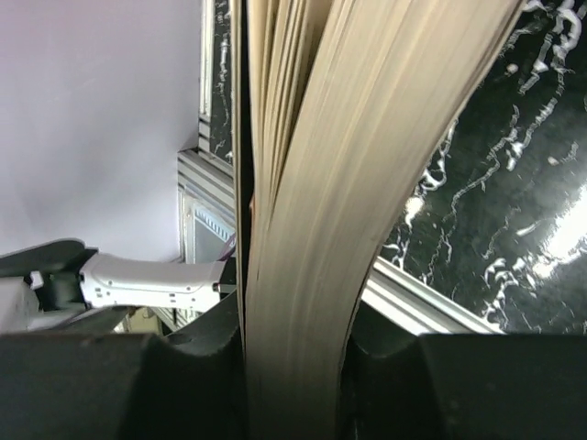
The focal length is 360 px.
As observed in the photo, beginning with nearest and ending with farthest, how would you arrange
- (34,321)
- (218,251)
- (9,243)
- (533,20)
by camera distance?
(533,20) → (34,321) → (9,243) → (218,251)

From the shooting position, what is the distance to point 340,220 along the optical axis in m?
0.07

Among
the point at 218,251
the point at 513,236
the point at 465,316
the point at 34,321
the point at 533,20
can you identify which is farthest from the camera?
the point at 218,251

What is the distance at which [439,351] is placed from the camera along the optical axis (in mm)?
45

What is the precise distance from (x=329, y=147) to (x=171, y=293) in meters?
0.47

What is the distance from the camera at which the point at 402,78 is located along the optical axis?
0.191ft

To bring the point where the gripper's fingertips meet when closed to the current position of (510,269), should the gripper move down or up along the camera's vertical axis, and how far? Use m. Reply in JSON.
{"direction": "down", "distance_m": 0.030}

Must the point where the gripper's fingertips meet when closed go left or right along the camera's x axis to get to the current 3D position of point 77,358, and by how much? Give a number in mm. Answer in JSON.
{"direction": "left", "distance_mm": 23}

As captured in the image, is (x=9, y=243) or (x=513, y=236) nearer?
(x=513, y=236)

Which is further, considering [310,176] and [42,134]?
[42,134]

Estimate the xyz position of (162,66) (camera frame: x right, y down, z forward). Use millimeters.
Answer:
(-221, -259, 586)

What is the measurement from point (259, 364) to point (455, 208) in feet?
1.19

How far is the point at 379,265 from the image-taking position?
49.3 cm

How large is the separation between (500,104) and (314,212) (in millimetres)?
338

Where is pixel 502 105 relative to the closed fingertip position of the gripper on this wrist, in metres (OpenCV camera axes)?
(0.192, -0.129, 0.180)

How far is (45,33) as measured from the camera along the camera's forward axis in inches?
17.57

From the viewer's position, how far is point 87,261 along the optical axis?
50.3cm

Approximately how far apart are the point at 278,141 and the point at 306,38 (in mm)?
19

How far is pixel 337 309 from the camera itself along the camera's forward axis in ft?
0.26

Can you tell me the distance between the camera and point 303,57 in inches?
2.49

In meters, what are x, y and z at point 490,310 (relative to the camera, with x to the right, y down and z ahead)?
(0.223, 0.100, 0.411)

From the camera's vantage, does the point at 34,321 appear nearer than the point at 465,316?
No

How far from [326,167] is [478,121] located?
341 mm

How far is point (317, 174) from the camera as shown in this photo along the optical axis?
67 millimetres

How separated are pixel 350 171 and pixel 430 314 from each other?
0.45m

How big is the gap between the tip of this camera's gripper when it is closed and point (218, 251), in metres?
0.62

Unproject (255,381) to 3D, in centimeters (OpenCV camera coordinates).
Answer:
(-1.0, 3.8, 8.5)
